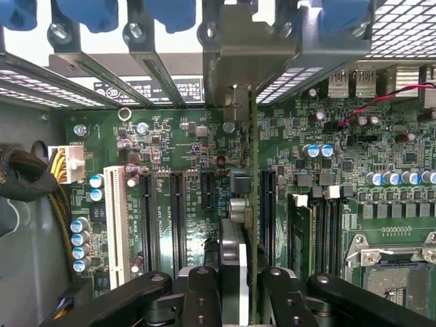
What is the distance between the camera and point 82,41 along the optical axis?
0.073 m

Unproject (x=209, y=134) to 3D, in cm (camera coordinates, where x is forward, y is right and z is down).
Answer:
(18.3, -0.5, -2.2)

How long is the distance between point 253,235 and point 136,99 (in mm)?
99

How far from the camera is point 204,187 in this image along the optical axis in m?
0.182

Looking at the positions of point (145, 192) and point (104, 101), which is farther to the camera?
point (145, 192)

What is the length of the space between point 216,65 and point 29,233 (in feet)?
0.475

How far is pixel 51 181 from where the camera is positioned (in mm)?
142

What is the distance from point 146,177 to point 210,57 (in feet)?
0.377

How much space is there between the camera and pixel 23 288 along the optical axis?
0.147 meters

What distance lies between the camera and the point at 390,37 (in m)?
0.117

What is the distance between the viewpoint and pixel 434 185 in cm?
19.2

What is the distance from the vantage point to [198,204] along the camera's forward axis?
0.612ft

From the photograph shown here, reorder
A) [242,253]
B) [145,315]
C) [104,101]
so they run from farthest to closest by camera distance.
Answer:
[104,101] → [242,253] → [145,315]

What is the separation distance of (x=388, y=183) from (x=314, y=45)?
0.493ft

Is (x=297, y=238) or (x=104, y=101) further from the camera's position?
(x=297, y=238)

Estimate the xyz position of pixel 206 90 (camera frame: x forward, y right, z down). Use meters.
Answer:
(0.132, -0.006, -0.037)

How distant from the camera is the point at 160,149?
0.600ft

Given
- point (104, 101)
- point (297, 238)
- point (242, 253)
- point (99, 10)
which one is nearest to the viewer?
point (99, 10)

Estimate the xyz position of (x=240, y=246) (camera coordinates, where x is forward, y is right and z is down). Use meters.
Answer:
(0.116, 0.010, 0.034)

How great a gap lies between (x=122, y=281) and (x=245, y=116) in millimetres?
135

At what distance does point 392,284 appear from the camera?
0.637 feet
